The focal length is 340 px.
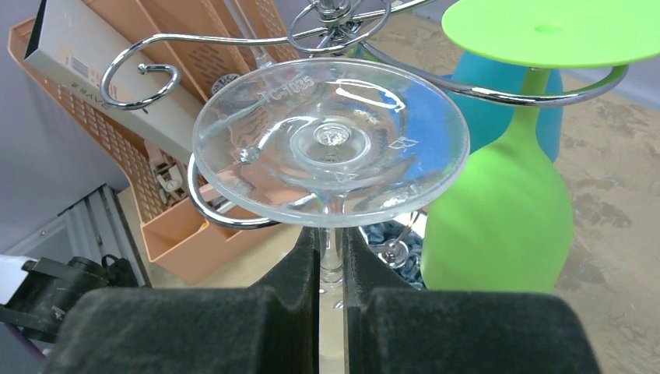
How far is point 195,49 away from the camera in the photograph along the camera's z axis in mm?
575

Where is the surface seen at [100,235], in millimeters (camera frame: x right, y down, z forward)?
(-406, 74, 574)

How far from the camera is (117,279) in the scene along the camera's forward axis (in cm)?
48.5

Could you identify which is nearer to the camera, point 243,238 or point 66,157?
point 243,238

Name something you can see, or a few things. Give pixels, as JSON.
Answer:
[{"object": "clear wine glass", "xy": [330, 143]}, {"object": "wine glass rack", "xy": [141, 74]}]

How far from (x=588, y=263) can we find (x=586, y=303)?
1.85 inches

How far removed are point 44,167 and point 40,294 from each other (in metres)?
0.33

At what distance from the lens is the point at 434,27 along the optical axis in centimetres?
68.7

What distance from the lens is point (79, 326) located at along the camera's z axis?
3.2 cm

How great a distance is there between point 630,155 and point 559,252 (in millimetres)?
387

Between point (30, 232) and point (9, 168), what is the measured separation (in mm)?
140

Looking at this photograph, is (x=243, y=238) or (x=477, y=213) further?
(x=243, y=238)

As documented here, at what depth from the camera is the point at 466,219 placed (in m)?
0.17

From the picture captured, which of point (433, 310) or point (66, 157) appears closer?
point (433, 310)

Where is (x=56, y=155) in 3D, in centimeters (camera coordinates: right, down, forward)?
(-47.8, -6.4, 56.9)

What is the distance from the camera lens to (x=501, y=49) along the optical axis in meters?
0.11

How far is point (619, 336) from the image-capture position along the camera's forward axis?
334 mm

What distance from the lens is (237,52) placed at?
55.9 cm
